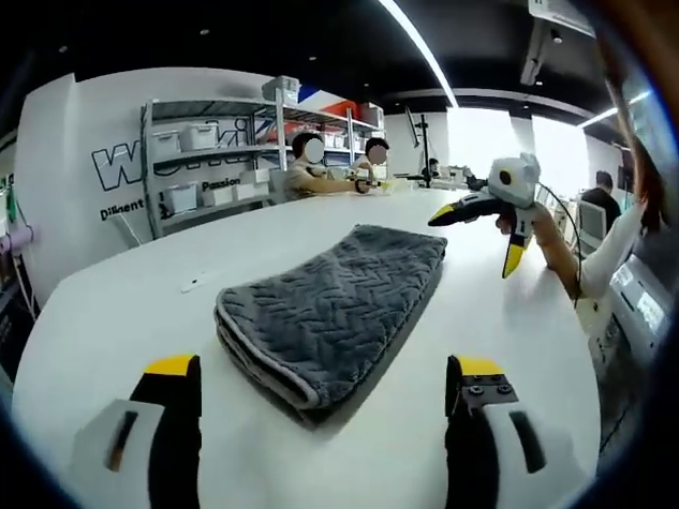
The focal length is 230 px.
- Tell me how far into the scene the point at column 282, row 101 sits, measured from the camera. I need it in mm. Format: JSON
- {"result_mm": 2266}
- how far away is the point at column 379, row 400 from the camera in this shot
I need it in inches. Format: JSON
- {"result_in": 5.9}
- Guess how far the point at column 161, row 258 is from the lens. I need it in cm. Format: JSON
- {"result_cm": 48.8}
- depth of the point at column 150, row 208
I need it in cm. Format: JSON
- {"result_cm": 172.6}
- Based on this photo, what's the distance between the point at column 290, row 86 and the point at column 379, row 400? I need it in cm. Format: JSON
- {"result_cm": 320.2}
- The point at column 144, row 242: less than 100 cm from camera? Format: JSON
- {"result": false}
